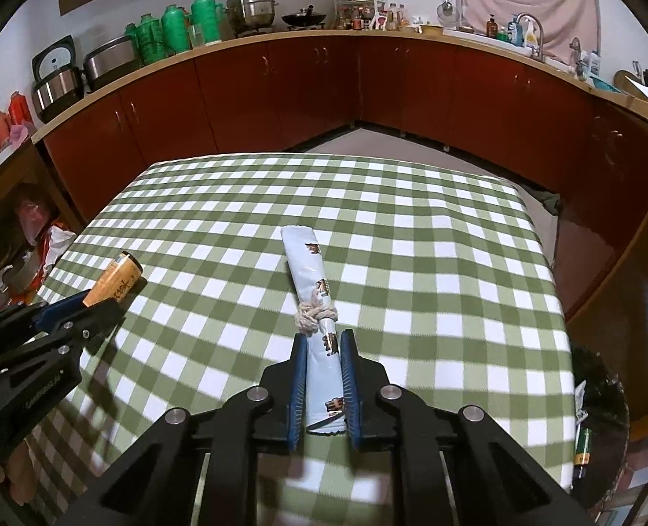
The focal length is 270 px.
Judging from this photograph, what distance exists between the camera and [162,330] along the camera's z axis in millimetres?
143

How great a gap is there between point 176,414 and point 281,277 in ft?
0.368

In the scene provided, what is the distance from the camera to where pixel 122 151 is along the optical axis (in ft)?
2.572

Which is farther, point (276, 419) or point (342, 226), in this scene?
point (342, 226)

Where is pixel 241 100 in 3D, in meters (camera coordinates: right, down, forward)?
(-0.389, -0.775, 1.074)

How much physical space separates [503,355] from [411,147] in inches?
67.17

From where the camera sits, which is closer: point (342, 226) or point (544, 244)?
point (342, 226)

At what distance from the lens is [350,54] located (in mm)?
1360

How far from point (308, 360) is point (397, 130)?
78.96 inches

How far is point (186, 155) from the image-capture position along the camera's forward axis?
3.372 ft

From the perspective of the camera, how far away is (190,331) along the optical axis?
0.466 feet

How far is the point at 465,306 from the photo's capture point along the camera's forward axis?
13.6 centimetres

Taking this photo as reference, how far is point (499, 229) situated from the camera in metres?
0.183

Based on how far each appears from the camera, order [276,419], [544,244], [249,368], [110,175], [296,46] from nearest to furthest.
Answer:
[276,419], [249,368], [110,175], [544,244], [296,46]

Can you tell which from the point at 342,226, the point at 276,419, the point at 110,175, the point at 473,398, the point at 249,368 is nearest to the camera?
the point at 276,419

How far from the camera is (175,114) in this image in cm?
88.4

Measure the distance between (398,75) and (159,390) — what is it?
1.834 m

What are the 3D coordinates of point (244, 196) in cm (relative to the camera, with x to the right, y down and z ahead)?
(-7.2, -6.1, 23.5)

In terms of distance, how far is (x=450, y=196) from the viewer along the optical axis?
216 millimetres

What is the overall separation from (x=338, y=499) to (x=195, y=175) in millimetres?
329

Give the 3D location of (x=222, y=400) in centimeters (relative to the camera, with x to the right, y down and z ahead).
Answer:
(-5.0, 6.7, 11.3)

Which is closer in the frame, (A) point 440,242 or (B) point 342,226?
(A) point 440,242

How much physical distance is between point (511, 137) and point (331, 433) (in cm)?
166.2
